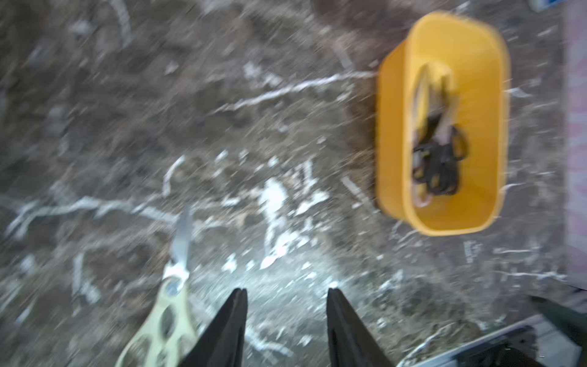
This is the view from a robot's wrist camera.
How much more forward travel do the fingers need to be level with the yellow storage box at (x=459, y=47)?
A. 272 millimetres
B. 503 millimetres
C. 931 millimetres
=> A.
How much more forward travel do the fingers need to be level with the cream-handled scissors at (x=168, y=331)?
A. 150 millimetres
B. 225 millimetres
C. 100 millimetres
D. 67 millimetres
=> D.
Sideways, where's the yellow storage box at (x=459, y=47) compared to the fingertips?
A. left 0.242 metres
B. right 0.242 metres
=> B.
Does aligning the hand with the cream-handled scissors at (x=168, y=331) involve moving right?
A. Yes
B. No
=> B.
